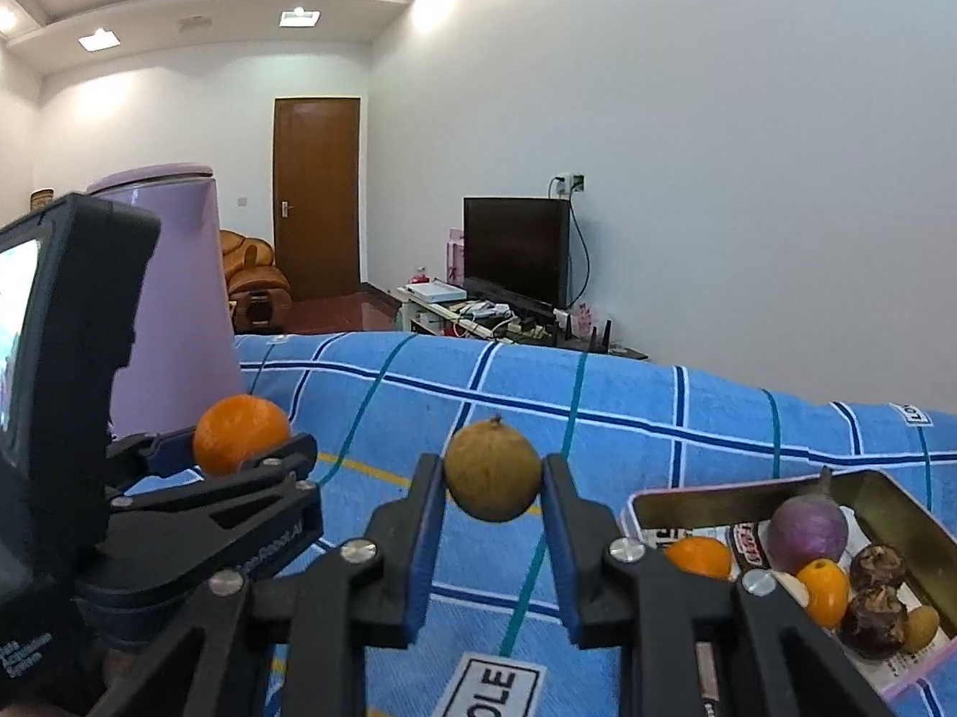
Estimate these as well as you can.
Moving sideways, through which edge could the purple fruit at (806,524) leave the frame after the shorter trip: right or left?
right

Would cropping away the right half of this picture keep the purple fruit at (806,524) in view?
no

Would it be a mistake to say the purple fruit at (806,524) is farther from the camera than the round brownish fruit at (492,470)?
no

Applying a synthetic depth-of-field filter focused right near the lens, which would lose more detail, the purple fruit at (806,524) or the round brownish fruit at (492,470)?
the purple fruit

